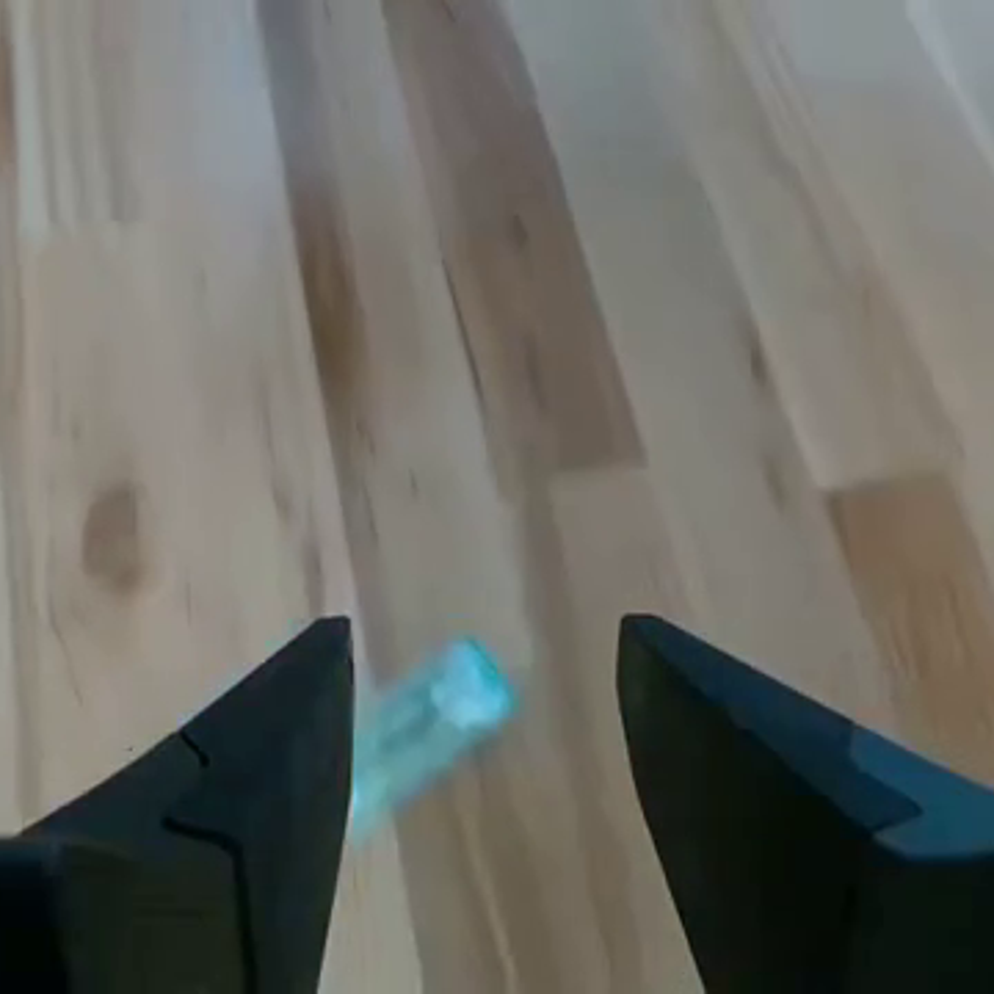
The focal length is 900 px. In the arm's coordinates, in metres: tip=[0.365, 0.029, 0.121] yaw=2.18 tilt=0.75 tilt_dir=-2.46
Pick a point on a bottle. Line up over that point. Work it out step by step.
Bottle: at (426, 713)
Spot straight below the gripper: (491, 763)
Gap right in the image: about -0.015 m
Gap up in the image: about 0.010 m
Image right, in the arm's axes = (cos(yaw), sin(yaw)) = (cos(2.18), sin(2.18)) = (-0.572, 0.820)
Image up, in the arm's axes = (-sin(yaw), cos(yaw)) = (-0.820, -0.572)
Move = gap right * image right + gap up * image up = -0.015 * (-0.572, 0.820) + 0.010 * (-0.820, -0.572) = (0.000, -0.018) m
Target = tip + move = (0.365, 0.029) + (0.000, -0.018) = (0.365, 0.011) m
Distance to move = sqrt(0.000^2 + (-0.018)^2) = 0.018 m
Already lined up (within 0.02 m)? 0.018 < 0.02, so yes
